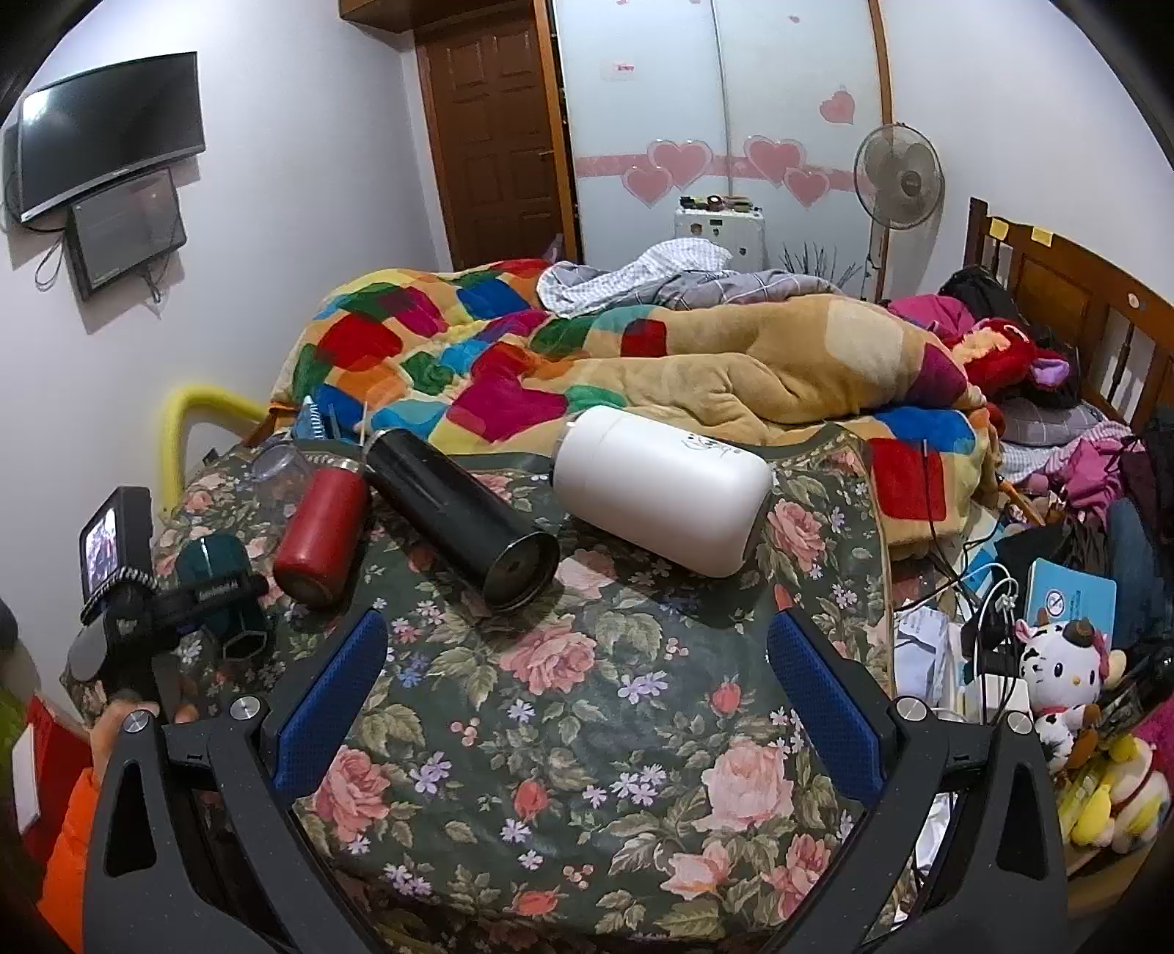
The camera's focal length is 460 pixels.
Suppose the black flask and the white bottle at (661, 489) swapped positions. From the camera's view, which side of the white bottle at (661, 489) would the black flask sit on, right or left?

Right

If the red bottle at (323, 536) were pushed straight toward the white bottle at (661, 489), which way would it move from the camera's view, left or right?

Right

